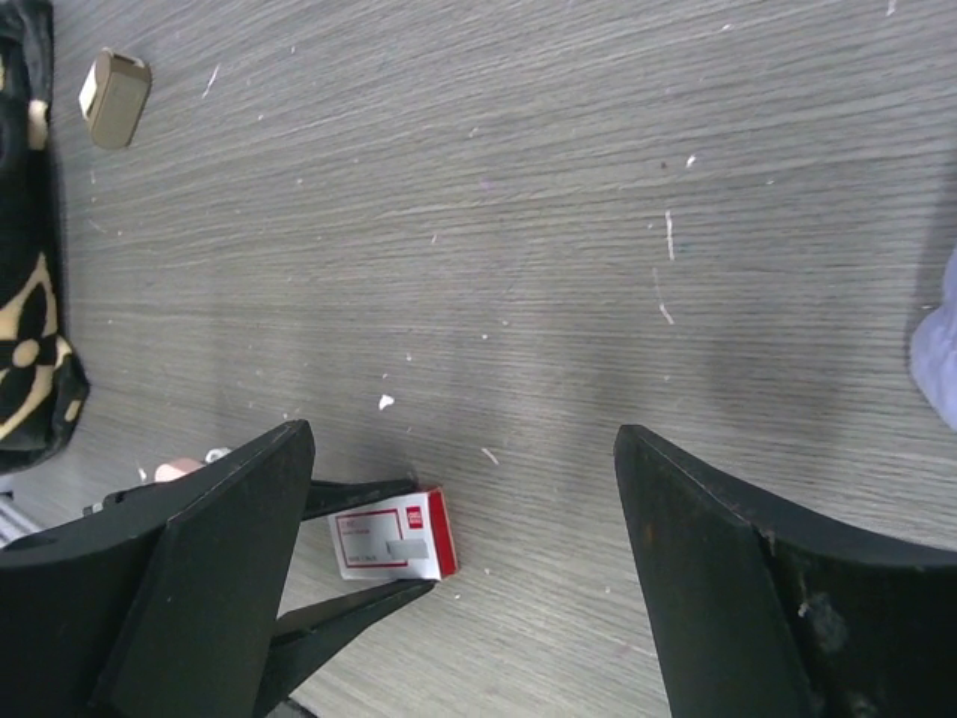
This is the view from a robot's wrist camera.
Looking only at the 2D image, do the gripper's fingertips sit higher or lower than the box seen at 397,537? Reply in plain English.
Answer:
In the 2D image, the gripper's fingertips appear higher than the box seen at 397,537.
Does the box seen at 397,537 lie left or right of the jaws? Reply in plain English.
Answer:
Hmm, left.
